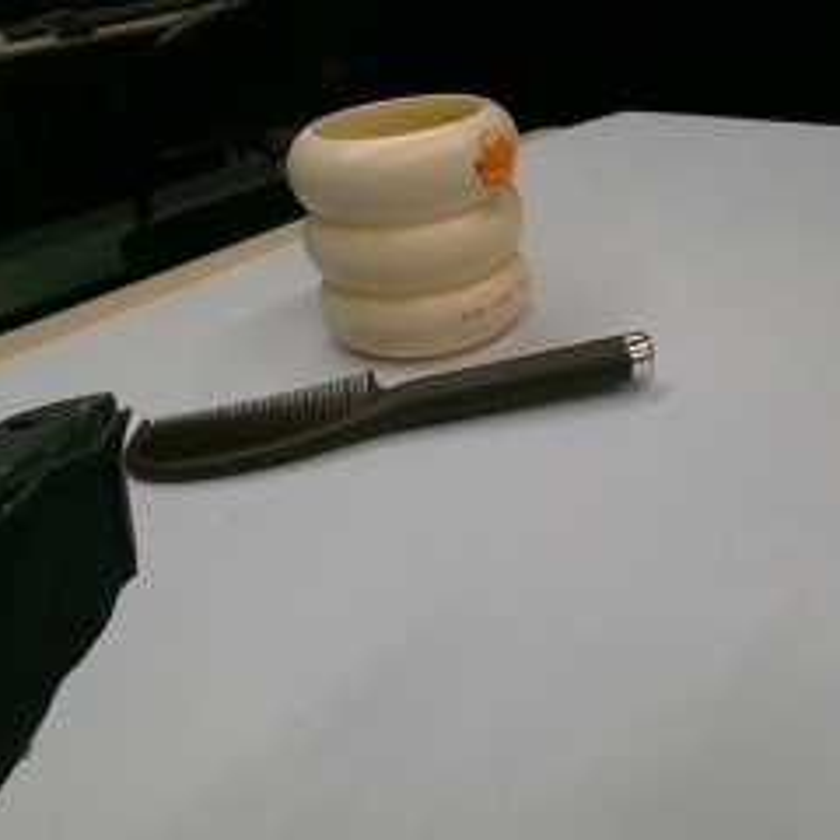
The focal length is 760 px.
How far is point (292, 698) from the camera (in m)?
0.199
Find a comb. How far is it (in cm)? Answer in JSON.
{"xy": [285, 428], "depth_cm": 29.8}
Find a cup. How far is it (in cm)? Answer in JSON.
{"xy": [400, 162], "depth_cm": 29.6}
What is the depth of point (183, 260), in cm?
113.1
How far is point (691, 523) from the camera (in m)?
0.238
